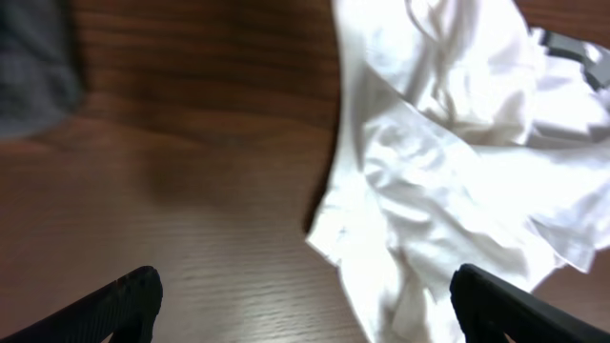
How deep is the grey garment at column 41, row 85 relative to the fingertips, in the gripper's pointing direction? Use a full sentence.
Along where the gripper points, the separation between its tips and the grey garment at column 41, row 85 is 7.4 cm.
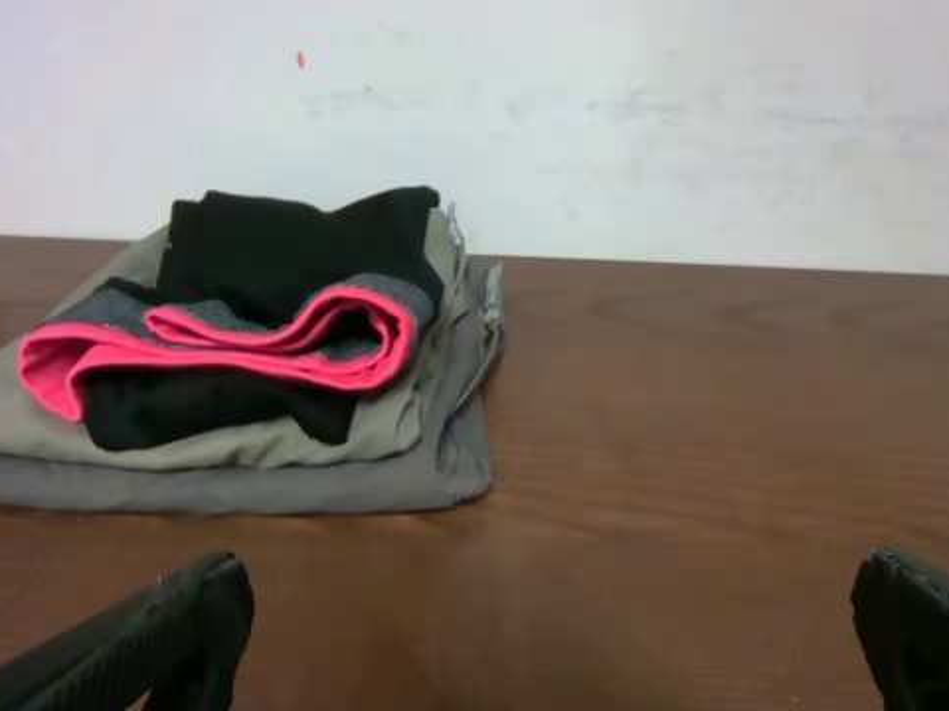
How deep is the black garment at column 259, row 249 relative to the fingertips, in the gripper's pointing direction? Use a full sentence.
Along where the gripper points, the separation between its tips and the black garment at column 259, row 249 is 31.6 cm.
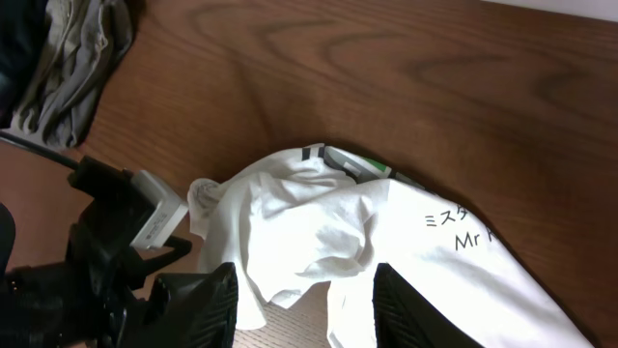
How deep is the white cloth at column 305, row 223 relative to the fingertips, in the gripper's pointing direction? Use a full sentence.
Along where the gripper points, the separation between its tips and the white cloth at column 305, row 223 is 16.6 cm.
